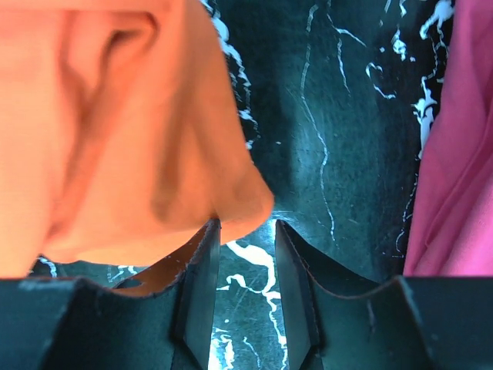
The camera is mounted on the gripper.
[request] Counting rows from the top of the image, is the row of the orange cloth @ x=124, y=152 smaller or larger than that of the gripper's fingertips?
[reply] Smaller
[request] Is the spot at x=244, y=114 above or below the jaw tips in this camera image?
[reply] Above
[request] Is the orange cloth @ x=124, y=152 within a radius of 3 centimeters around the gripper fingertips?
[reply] No
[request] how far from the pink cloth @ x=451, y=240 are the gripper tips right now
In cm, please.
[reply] 10 centimeters
